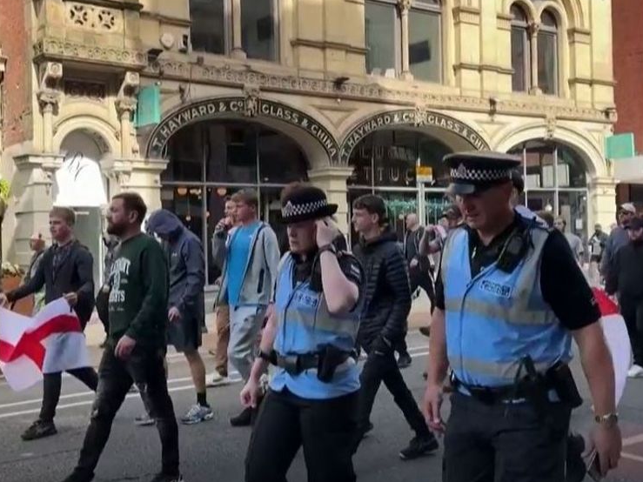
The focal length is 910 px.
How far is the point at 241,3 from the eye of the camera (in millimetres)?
20226

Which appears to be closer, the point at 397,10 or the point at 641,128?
the point at 397,10

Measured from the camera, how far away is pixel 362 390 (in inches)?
241

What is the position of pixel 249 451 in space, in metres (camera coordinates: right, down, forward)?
(-0.34, 0.98, 4.25)

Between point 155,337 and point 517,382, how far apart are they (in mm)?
2940

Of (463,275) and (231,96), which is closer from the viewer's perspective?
(463,275)

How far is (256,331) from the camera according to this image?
800 centimetres

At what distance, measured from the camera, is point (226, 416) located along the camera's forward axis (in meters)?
8.21

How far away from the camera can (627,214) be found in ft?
34.8

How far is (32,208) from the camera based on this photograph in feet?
55.7

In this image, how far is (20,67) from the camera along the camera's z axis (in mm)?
17193

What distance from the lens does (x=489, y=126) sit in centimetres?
2432

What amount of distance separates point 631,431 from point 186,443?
3652 millimetres

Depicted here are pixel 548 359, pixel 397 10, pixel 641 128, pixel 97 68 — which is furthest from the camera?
pixel 641 128

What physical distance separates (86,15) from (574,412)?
41.6ft

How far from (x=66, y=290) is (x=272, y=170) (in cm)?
1411

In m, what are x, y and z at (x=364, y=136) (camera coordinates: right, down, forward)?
(1.00, -2.47, 21.62)

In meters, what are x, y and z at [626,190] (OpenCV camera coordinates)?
(9.88, -1.62, 30.02)

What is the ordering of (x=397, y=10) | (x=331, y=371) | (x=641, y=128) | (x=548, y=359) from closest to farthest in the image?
(x=548, y=359) → (x=331, y=371) → (x=397, y=10) → (x=641, y=128)

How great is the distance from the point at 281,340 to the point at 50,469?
9.39ft

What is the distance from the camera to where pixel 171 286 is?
810 centimetres

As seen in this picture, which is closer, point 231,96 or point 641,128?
point 231,96

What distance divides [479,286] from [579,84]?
24.7 m
